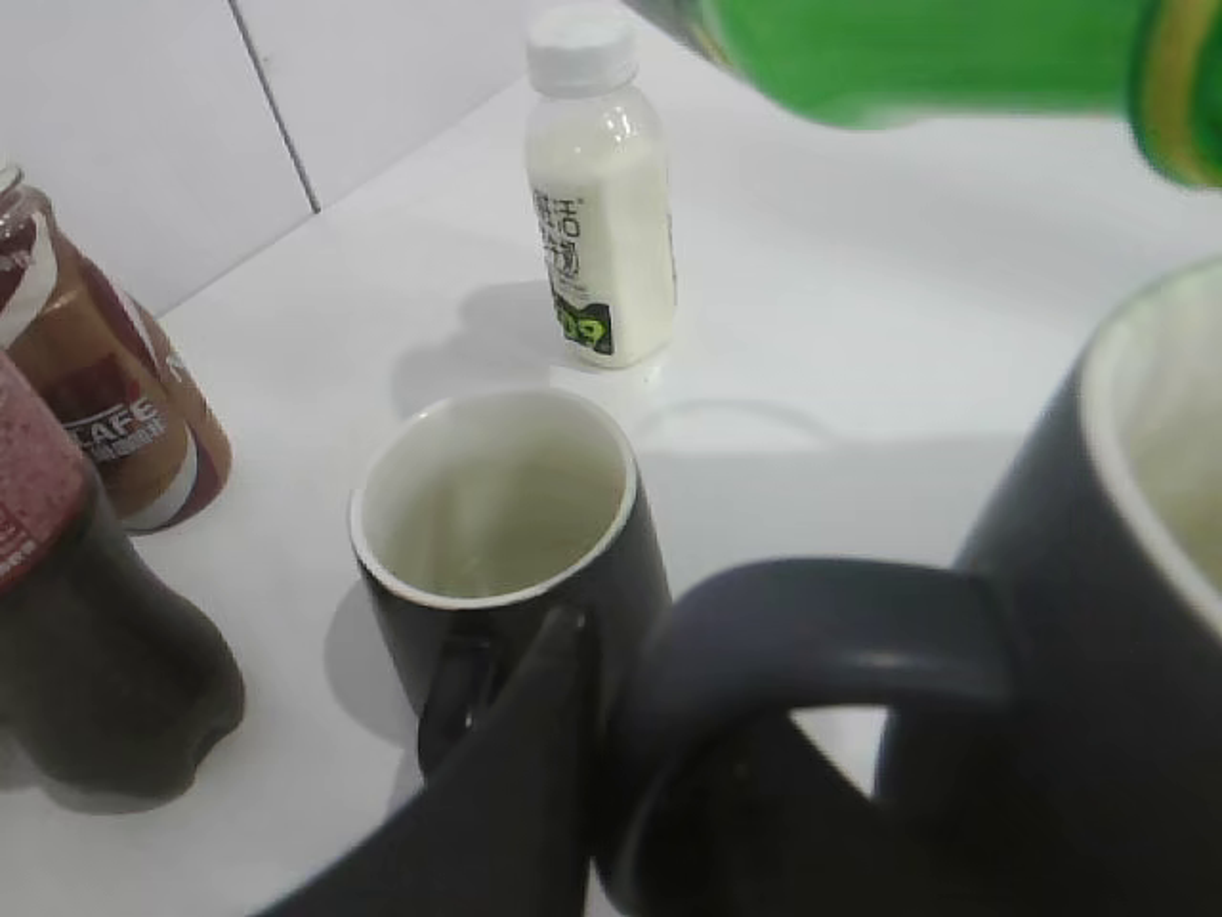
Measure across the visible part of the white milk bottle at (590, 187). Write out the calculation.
Actual span ≈ 5.2 cm
Opposite edges: (531, 193), (668, 181)
Span in pixels = √((668 − 531)² + (193 − 181)²) = 138 px
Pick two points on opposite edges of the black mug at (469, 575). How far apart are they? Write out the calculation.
Actual span ≈ 7.6 cm
Opposite edges: (372, 607), (649, 519)
Span in pixels = √((649 − 372)² + (607 − 519)²) = 291 px
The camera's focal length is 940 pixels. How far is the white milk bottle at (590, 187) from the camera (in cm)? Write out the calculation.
Distance from the camera = focal length × actual span / span in pixels = 940 × 5.2 / 138 = 35.4 cm
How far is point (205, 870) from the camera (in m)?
0.28
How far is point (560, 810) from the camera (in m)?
0.07
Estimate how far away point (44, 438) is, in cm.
22.6
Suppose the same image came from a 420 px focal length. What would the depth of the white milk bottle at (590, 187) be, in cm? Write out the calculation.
Distance from the camera = focal length × actual span / span in pixels = 420 × 5.2 / 138 = 15.8 cm
